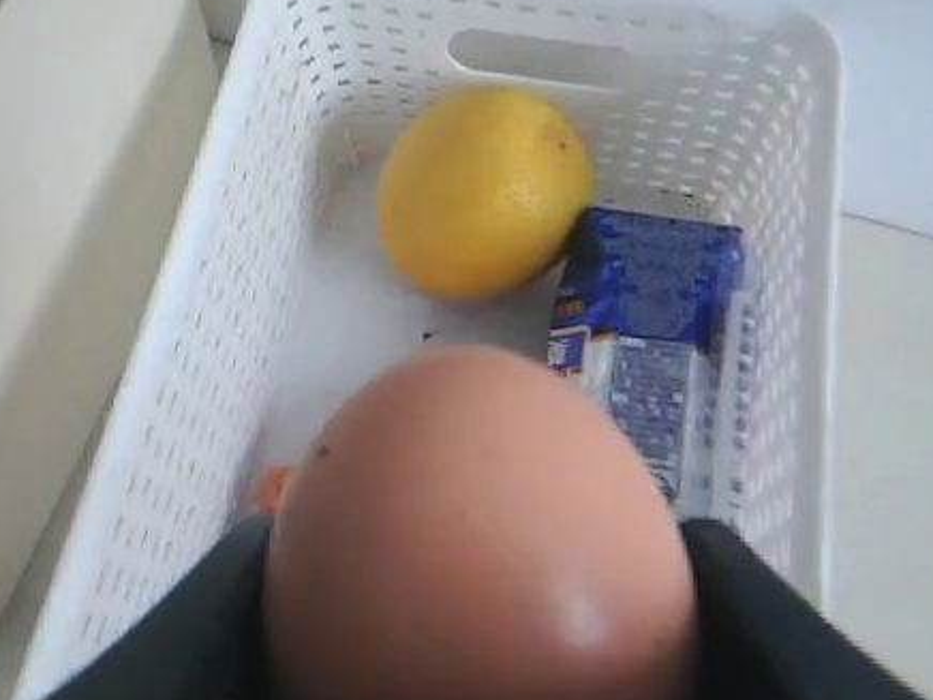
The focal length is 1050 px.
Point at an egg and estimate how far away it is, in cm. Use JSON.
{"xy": [482, 632], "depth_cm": 8.4}
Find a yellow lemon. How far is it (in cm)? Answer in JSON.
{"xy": [486, 183], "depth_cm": 27.8}
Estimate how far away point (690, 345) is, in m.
0.26
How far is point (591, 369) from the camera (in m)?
0.26
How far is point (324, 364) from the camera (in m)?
0.31
